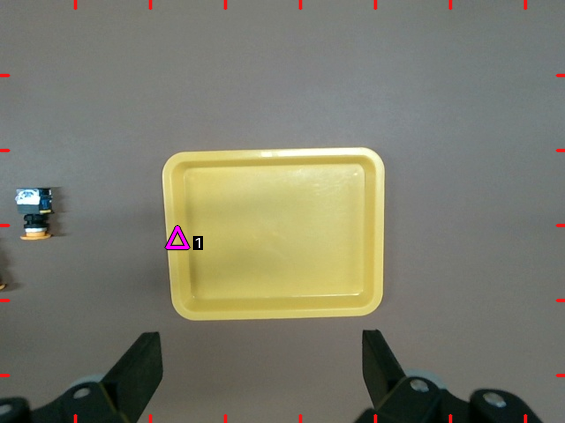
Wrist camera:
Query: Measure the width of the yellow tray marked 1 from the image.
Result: approximately 330 millimetres
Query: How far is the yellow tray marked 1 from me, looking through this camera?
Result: approximately 525 millimetres
